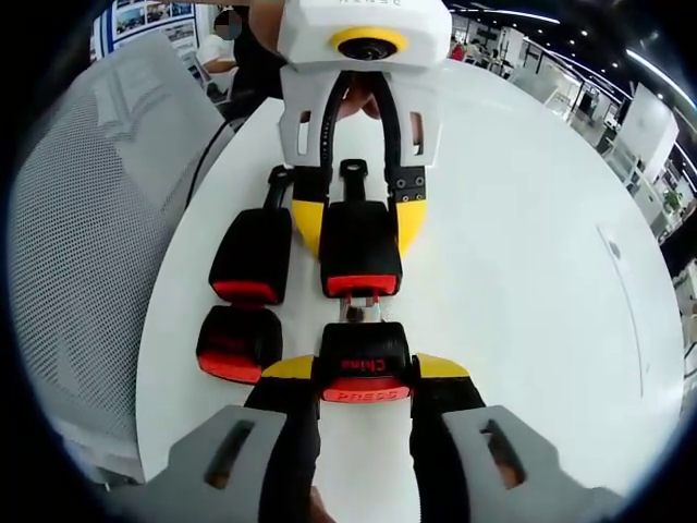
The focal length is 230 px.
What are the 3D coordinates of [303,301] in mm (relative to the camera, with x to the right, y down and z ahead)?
(-36, 28, 153)

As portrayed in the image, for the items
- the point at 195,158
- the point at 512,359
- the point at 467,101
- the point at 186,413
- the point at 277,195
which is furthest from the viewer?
the point at 467,101

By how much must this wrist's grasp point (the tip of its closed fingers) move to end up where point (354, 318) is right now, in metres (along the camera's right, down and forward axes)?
(-0.005, -0.028, 0.007)

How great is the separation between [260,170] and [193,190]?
9.2cm

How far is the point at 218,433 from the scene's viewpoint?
0.147 feet

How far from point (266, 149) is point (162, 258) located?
0.184 meters

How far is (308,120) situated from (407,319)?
0.459 feet

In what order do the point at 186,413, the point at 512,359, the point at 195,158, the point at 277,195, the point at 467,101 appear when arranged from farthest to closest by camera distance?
the point at 467,101
the point at 195,158
the point at 277,195
the point at 512,359
the point at 186,413

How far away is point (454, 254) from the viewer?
0.180m

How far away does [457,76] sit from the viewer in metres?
0.534

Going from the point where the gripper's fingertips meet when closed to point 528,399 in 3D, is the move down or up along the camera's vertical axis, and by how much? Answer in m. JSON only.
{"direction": "down", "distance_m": 0.043}

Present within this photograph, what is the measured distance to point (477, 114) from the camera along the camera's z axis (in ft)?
1.185

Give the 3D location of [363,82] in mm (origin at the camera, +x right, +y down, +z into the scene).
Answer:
(4, -114, 115)

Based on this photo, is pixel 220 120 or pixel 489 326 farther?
pixel 220 120

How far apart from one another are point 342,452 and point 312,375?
0.066 metres

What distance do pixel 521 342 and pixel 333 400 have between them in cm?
14.5

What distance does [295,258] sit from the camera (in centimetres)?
17.0

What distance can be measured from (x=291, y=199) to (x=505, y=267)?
0.678 feet

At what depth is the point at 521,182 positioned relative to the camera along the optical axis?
254 mm

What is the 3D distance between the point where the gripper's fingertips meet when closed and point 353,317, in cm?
3.0

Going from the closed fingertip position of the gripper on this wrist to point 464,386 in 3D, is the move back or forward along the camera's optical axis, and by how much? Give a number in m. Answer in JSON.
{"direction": "back", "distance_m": 0.052}

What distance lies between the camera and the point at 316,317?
14.7cm

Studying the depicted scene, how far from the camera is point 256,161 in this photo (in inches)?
9.56

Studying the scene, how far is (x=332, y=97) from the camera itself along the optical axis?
106mm

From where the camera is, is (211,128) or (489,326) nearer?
(489,326)

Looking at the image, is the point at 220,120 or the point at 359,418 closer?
the point at 359,418

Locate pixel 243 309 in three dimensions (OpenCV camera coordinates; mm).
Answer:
(-69, 30, 126)
